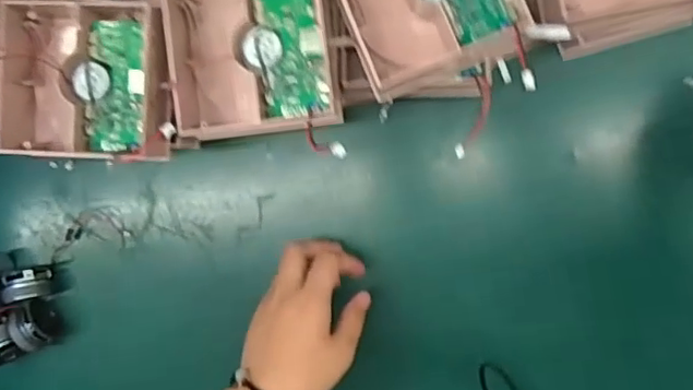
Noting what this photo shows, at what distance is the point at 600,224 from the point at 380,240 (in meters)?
0.210

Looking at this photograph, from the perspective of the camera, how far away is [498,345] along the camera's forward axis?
2.085ft

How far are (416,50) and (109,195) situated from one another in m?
0.293

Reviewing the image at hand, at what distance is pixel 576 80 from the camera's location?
0.636 meters

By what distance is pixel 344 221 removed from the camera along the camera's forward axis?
1.919 ft

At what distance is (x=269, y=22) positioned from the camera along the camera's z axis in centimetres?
40.8

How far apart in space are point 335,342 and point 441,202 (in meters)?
0.231

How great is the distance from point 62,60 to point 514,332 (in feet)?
1.523

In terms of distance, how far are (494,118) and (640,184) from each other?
143 mm

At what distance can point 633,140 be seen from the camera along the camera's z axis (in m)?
0.622

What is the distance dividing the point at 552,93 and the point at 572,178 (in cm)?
8.3

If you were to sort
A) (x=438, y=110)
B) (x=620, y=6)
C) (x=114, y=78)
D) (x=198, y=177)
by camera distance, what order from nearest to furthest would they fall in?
1. (x=114, y=78)
2. (x=620, y=6)
3. (x=198, y=177)
4. (x=438, y=110)

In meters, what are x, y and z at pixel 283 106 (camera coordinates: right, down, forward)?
(-0.041, -0.057, 0.416)

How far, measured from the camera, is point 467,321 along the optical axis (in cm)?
63.8

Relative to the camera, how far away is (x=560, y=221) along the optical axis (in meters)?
0.642

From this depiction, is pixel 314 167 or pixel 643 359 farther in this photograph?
pixel 643 359

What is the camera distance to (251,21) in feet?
1.335

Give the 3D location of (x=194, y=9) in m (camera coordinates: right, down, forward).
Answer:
(-0.104, -0.127, 0.436)

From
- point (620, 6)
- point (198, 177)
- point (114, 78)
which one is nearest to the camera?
point (114, 78)

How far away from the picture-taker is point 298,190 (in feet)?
1.817

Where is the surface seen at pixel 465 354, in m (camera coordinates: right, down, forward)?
(0.110, 0.148, 0.632)

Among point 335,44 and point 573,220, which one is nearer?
point 335,44

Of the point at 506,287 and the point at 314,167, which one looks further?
the point at 506,287
